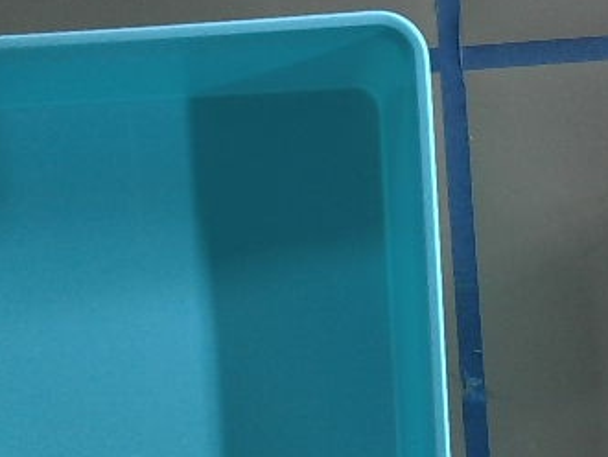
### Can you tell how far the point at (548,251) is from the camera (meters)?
Around 0.352 m

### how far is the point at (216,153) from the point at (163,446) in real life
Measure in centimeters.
Around 12.4 cm

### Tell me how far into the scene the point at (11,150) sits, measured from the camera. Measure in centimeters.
Around 35.9 cm

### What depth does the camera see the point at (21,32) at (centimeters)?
Around 35.8 cm

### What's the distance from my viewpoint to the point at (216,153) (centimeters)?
Around 35.5 cm

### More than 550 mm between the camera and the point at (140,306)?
No

